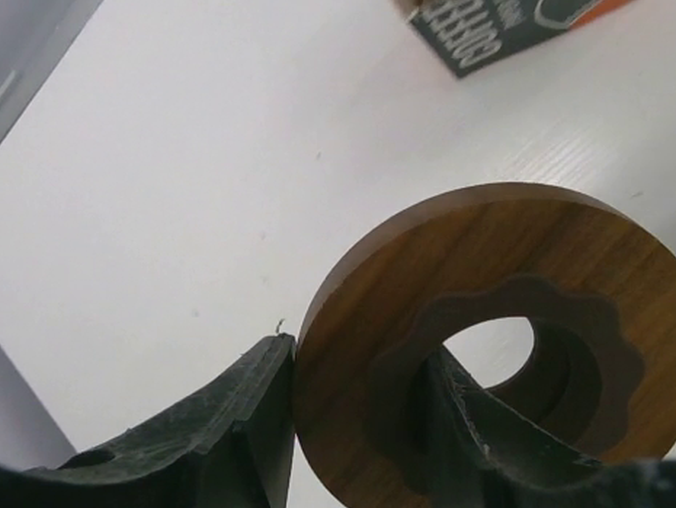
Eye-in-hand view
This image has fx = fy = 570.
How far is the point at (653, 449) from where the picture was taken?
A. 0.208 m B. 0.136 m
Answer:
B.
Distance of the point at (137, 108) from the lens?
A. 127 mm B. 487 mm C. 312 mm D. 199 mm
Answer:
B.
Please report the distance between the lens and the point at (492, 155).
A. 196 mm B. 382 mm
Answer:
B.
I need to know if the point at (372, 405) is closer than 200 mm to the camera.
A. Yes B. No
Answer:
A.
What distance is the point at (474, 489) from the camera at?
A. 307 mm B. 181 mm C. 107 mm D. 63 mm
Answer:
D.
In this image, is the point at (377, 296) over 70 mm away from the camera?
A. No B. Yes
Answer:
B.
